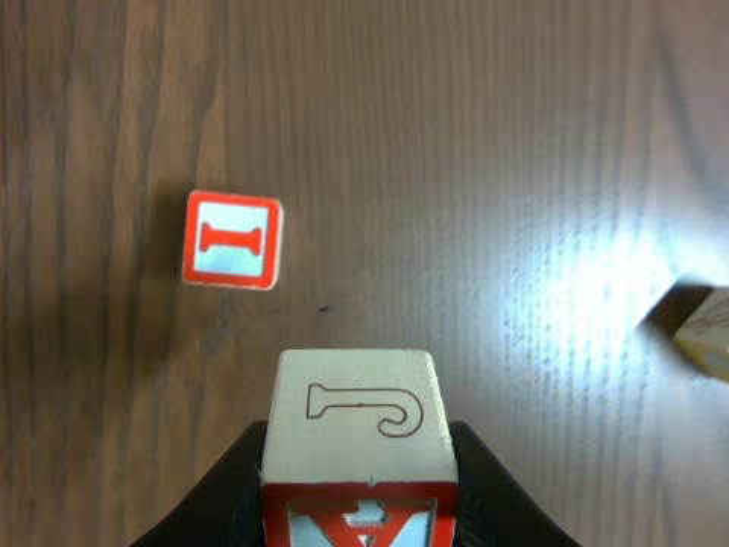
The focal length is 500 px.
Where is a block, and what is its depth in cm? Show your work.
Position in the image: (360, 491)
Opposite edges: (265, 448), (451, 448)
Apparent size = 451 - 265 = 186 px
Actual size ≈ 2.9 cm
Distance from the camera = focal length * actual size / apparent size = 500 * 2.9 / 186 = 7.8 cm
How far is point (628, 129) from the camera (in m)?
0.21
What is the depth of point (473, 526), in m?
0.07
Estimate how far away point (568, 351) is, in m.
0.21
